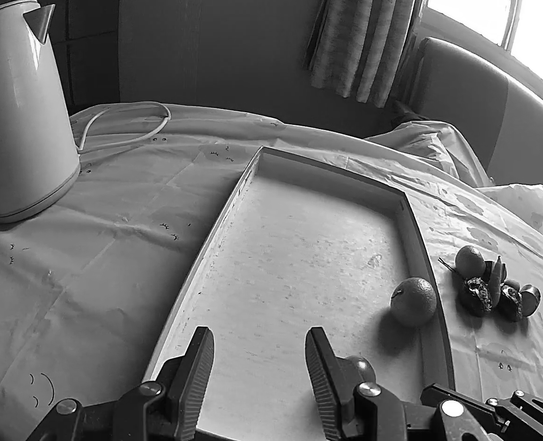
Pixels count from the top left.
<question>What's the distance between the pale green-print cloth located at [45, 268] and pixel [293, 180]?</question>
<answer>approx. 27.4 cm</answer>
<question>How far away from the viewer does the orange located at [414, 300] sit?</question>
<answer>approx. 19.5 cm</answer>
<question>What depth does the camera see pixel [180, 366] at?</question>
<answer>approx. 8.3 cm</answer>
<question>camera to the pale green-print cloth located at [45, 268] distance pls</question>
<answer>approx. 18.7 cm</answer>
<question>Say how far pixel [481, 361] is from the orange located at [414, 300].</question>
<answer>approx. 10.8 cm</answer>
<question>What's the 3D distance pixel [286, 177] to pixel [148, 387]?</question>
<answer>approx. 28.6 cm</answer>
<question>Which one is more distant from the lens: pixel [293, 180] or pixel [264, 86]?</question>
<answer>pixel [264, 86]</answer>
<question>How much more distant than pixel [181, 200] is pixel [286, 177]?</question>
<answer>approx. 5.2 cm</answer>
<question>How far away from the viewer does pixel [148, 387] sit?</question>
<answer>approx. 6.9 cm</answer>
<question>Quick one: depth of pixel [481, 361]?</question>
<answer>approx. 18.9 cm</answer>
